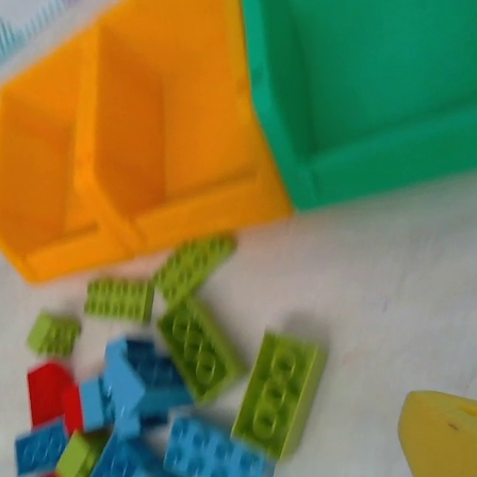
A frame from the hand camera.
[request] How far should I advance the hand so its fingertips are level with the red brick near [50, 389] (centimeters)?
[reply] roughly 18 cm
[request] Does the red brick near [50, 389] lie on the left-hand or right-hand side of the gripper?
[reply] left
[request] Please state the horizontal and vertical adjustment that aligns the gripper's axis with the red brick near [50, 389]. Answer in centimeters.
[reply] 11 cm left, 17 cm down
